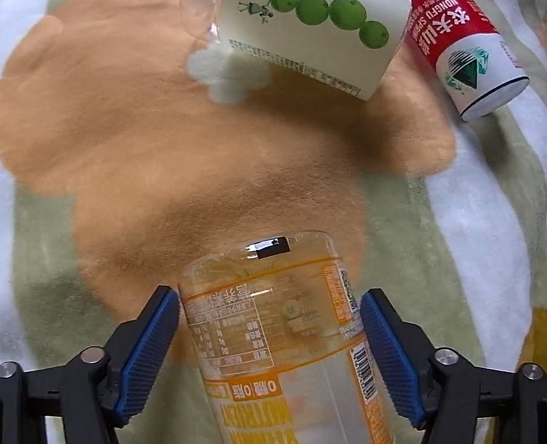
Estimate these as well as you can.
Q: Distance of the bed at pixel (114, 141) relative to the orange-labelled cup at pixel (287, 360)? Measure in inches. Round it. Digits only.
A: 5
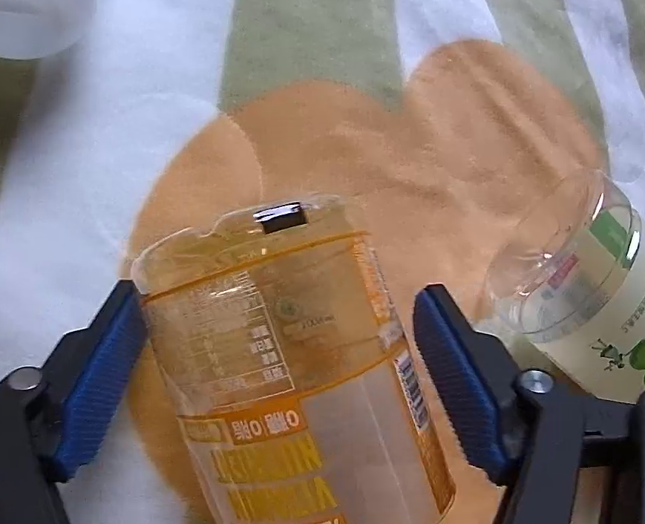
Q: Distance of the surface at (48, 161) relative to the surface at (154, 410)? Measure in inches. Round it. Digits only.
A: 3
